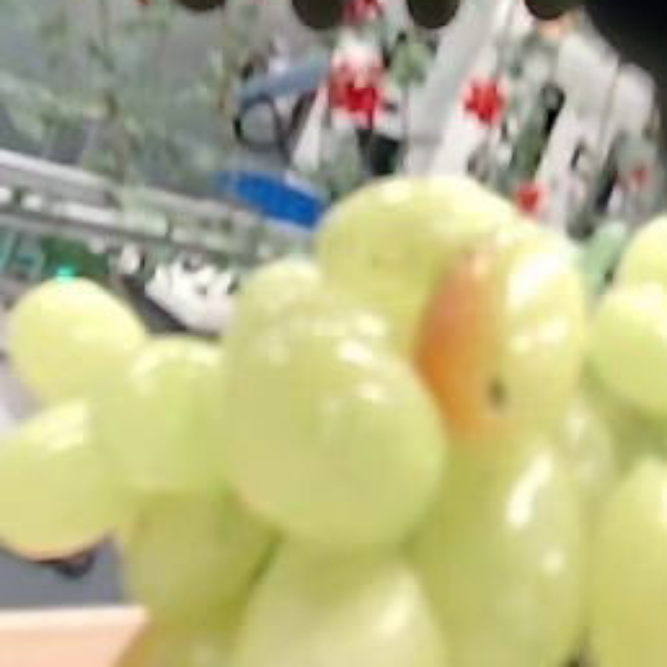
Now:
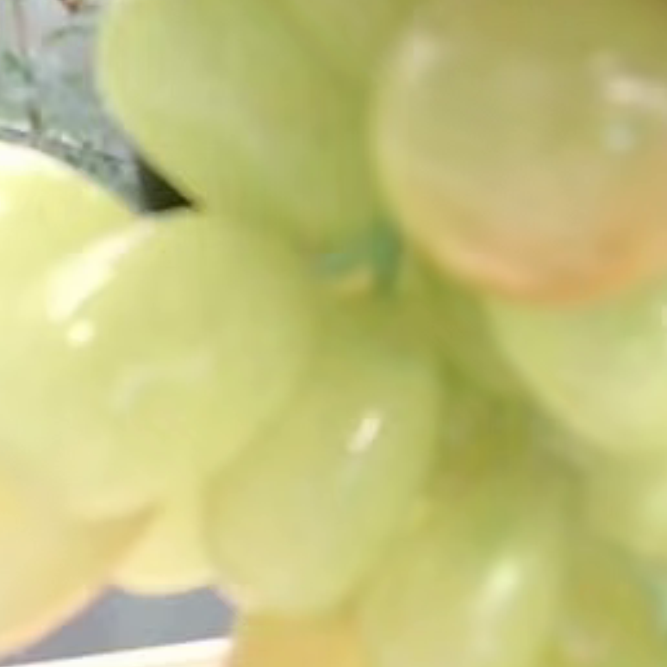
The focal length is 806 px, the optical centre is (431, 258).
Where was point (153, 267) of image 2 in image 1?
moved
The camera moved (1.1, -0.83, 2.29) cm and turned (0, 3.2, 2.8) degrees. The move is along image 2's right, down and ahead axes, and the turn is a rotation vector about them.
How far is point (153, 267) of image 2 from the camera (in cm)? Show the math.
Same point in image 1: it moved, so can't triangulate
Depth: about 8.3 cm
